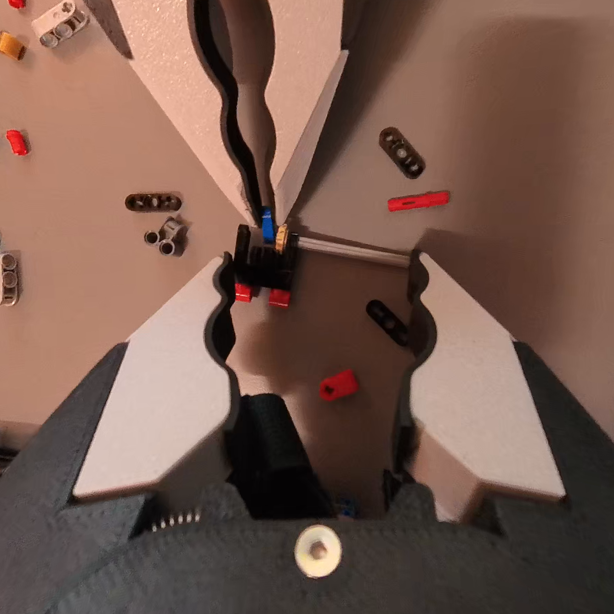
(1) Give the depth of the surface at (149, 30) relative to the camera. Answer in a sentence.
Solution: The camera sees the surface at (149, 30) at a depth of 0.097 m.
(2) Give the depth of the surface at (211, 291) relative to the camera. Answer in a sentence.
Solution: The camera sees the surface at (211, 291) at a depth of 0.110 m.
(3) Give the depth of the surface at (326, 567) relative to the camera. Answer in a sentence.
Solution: The camera sees the surface at (326, 567) at a depth of 0.051 m.
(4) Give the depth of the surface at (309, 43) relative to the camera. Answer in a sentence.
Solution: The camera sees the surface at (309, 43) at a depth of 0.098 m.
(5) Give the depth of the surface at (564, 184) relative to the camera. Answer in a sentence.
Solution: The camera sees the surface at (564, 184) at a depth of 0.140 m.
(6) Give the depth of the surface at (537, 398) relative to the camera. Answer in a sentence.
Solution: The camera sees the surface at (537, 398) at a depth of 0.074 m.
